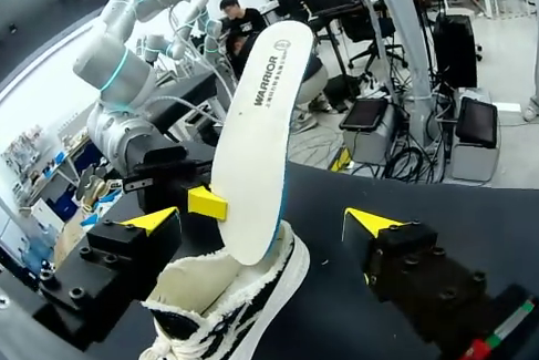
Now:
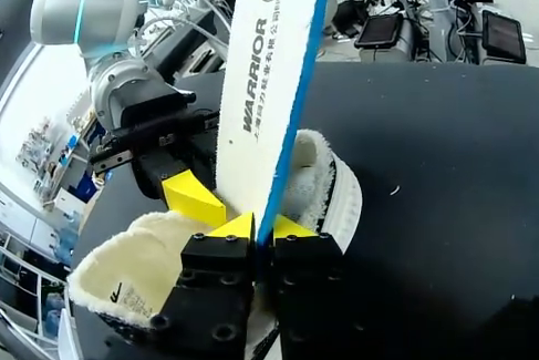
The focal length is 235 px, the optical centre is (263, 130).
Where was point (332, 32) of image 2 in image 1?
[325, 106]
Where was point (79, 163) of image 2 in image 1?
[62, 180]
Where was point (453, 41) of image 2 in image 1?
[431, 126]
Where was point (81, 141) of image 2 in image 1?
[68, 159]
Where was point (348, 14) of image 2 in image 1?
[340, 89]
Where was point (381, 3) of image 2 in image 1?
[370, 86]
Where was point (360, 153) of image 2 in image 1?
[307, 236]
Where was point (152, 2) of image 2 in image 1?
[162, 52]
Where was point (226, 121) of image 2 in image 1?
[231, 217]
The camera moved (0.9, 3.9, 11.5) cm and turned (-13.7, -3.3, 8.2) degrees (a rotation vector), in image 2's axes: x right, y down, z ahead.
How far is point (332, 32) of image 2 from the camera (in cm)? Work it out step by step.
Same point in image 1: (325, 106)
Lens distortion: too large to triangulate
Depth ≈ 180.3 cm
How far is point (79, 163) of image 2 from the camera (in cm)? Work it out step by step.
Same point in image 1: (62, 180)
Lens distortion: too large to triangulate
Depth ≈ 328.2 cm
